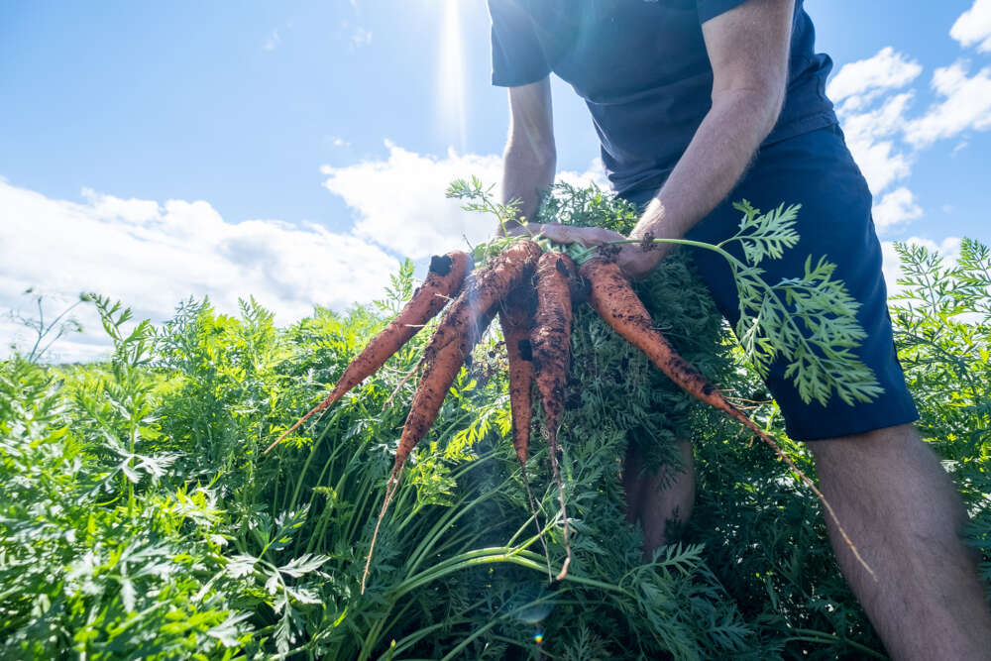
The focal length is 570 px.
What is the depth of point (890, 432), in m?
0.697
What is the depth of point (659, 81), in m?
0.905
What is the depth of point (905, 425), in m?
0.705
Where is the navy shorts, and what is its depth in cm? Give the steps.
Location: (820, 235)
Edges: (775, 143), (864, 431)
Apparent span = sqrt((864 - 775)^2 + (431 - 143)^2) = 301 px
Actual span: about 40.0 cm
Depth = focal length * actual span / apparent span = 570 * 40.0 / 301 = 75.7 cm
